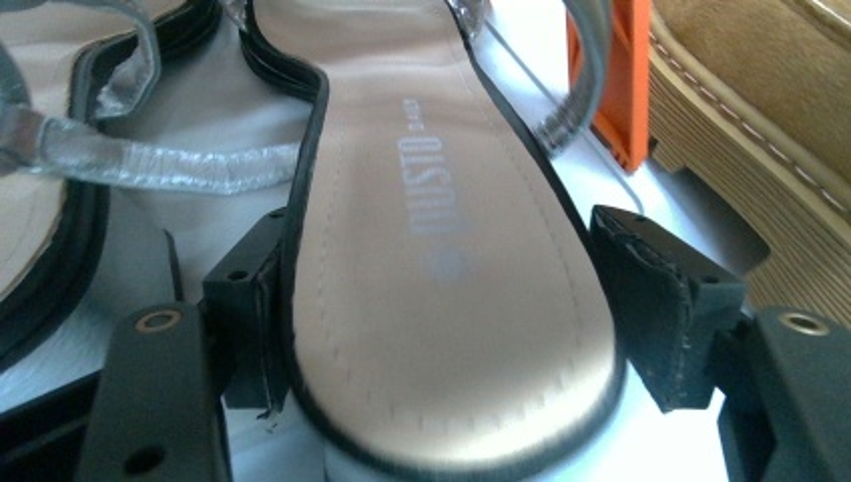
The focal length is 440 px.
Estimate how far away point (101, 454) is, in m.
0.046
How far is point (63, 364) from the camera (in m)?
0.076
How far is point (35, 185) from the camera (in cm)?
7.5
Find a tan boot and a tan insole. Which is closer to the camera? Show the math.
Tan boot: at (751, 55), depth ≈ 12.9 cm
Tan insole: at (452, 328), depth ≈ 6.5 cm
Compare the depths: 6.5 < 12.9
Closer: tan insole
